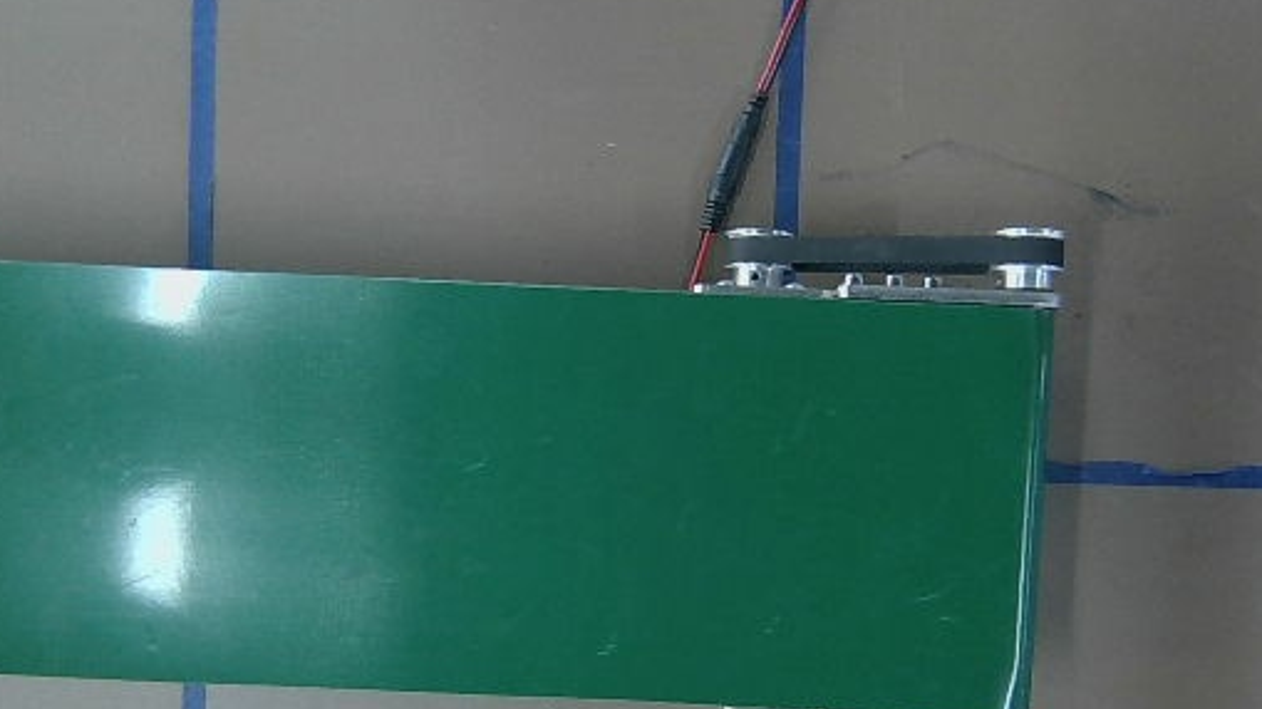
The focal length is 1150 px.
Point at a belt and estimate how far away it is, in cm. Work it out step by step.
Location: (447, 487)
Opposite edges: (463, 283), (463, 692)
Size in the image = 692 - 283 = 409 px
True size ≈ 14.8 cm
Depth = focal length · true size / size in the image = 1150 · 14.8 / 409 = 41.6 cm
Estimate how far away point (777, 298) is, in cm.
41.0
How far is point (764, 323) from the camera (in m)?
0.411
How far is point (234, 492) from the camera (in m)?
0.415
